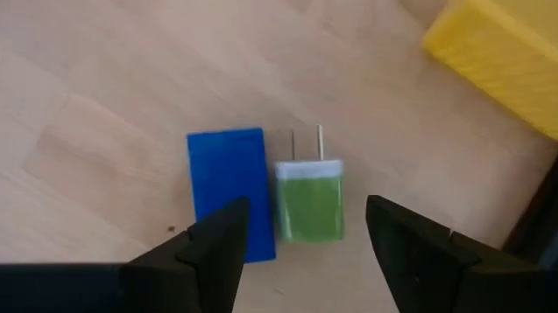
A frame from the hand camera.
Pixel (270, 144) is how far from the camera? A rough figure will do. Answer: 15 cm.
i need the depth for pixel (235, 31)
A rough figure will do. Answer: 15 cm.
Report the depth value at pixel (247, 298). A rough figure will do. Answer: 15 cm.
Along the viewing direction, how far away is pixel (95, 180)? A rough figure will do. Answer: 15 cm.
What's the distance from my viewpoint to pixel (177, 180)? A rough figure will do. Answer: 15 cm.
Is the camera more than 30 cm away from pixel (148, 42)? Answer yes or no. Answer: No.
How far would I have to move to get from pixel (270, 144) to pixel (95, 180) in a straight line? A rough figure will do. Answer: 9 cm.
